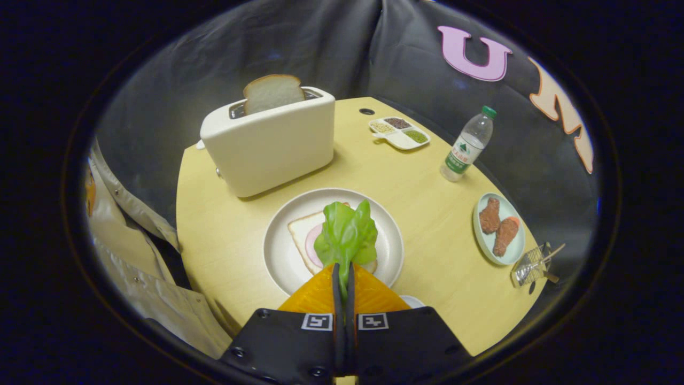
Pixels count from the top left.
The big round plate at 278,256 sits 8.9 inches from the camera.
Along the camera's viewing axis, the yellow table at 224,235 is 9.6 inches out.
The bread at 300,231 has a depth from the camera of 9.5 inches.
